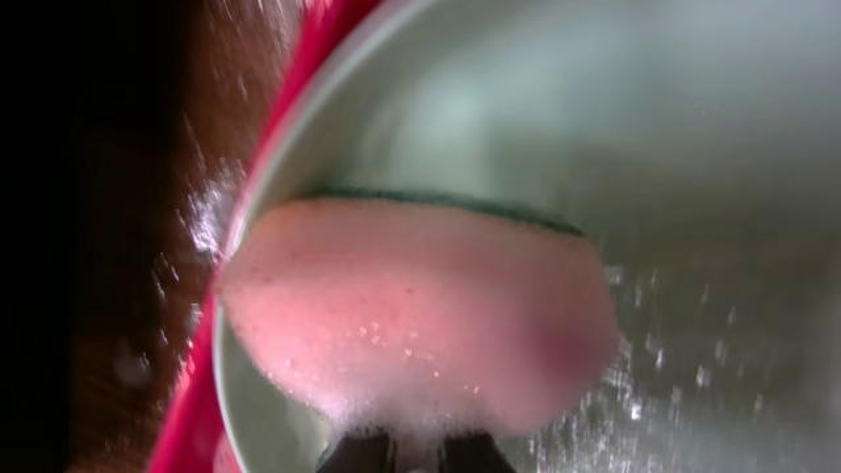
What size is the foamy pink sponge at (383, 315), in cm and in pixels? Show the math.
Actual span ≈ 7.1 cm
Edge pixels: (222, 302), (616, 336)
Apparent span = √((616 - 222)² + (336 - 302)²) = 395 px
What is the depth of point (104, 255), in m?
0.105
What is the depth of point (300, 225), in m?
0.075
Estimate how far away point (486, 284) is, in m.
0.070
